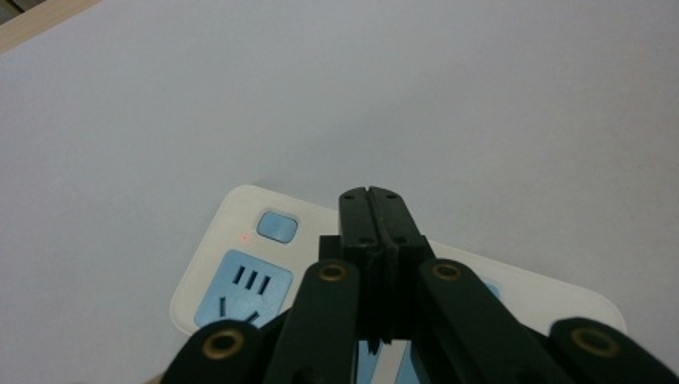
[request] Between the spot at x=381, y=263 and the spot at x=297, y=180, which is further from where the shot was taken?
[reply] spot at x=297, y=180
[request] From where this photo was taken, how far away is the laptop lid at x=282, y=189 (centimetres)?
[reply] Not in view.
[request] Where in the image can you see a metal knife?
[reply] Not in the image.
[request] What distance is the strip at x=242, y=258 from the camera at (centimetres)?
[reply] 15.3
